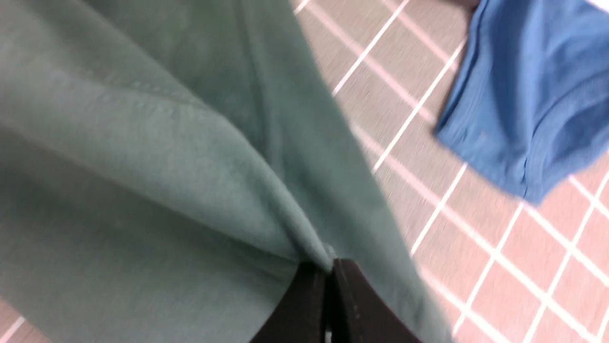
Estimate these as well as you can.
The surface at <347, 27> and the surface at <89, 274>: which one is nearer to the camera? surface at <89, 274>
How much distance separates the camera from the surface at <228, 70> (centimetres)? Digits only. 23.7
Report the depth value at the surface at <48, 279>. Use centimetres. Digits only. 19.4
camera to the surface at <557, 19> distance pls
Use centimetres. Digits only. 26.7
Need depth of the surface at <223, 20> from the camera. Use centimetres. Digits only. 23.9
